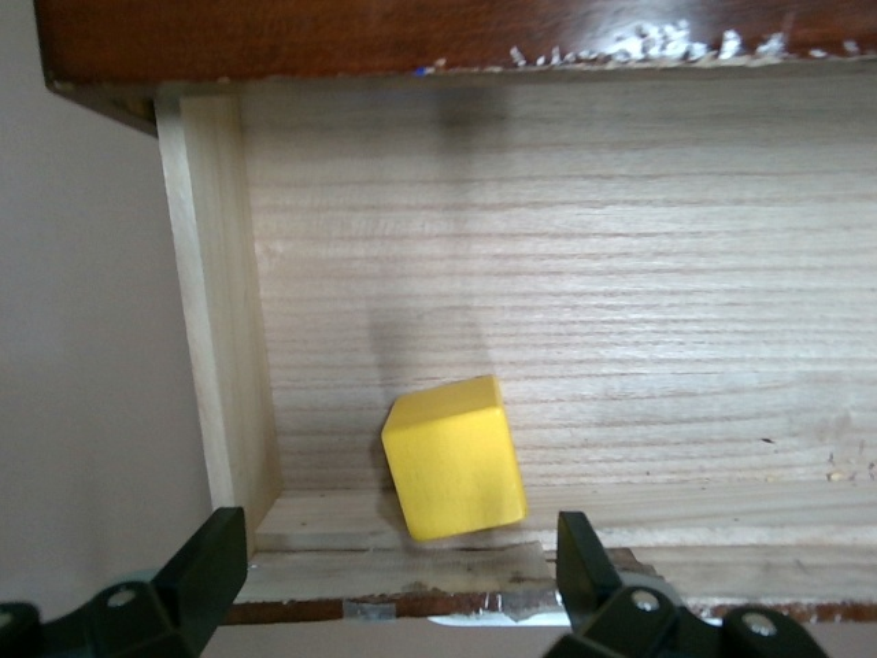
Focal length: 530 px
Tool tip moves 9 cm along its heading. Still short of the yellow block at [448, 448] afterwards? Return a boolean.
False
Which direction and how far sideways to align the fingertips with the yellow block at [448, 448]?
Seen from the wrist camera, the yellow block at [448, 448] is offset from the fingertips by 1.4 cm right.
